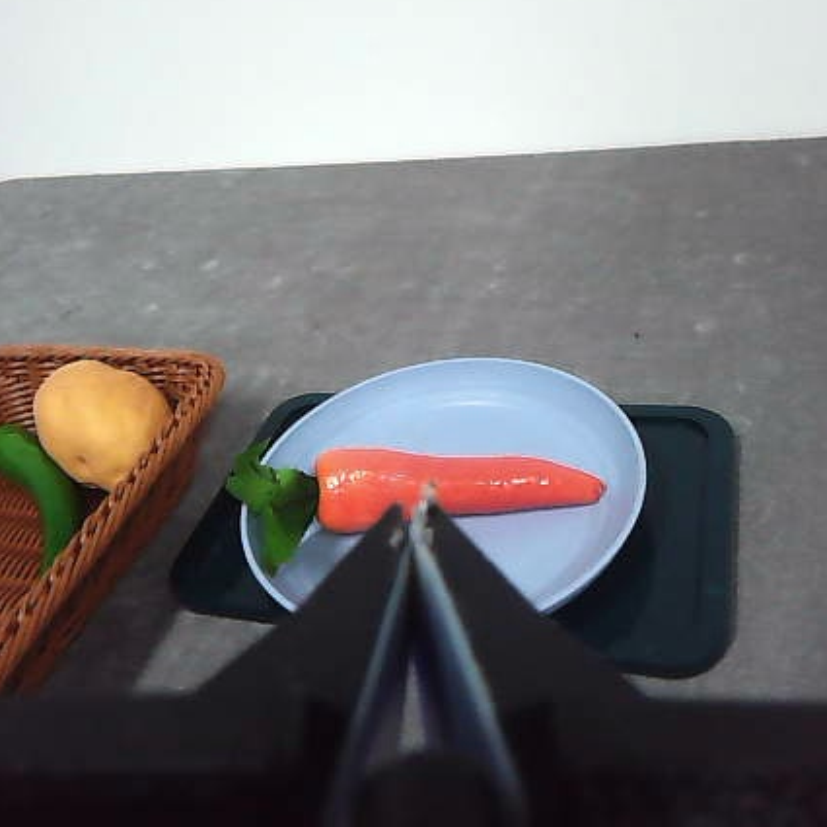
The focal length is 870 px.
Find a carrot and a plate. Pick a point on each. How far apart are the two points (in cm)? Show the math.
Carrot: pixel (364, 481), depth ≈ 40.8 cm
Plate: pixel (467, 403), depth ≈ 48.1 cm
Difference across the image ≈ 6.2 cm
Depth difference = 48.1 − 40.8 = 7.3 cm
Total distance = √(difference across the image² + depth difference²) = √(6.2² + 7.3²) = 9.6 cm
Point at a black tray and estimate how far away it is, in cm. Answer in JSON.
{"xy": [658, 608], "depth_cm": 36.7}
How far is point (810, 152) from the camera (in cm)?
67.4
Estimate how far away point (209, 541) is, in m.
0.444
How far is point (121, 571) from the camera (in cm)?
43.8
